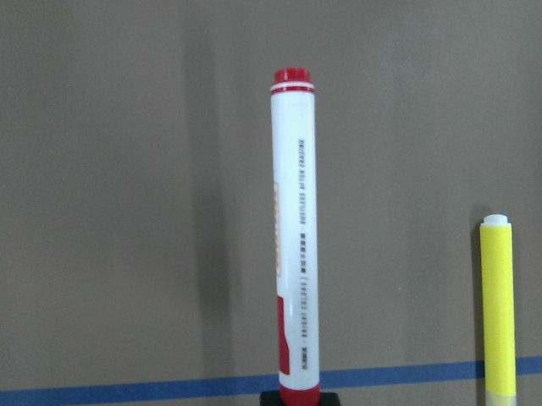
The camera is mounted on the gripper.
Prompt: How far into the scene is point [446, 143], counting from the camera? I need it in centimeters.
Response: 22.7 cm

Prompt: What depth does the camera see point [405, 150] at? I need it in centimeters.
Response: 22.6 cm

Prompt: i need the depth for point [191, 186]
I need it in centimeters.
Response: 21.9 cm

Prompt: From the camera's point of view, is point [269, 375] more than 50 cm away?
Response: no

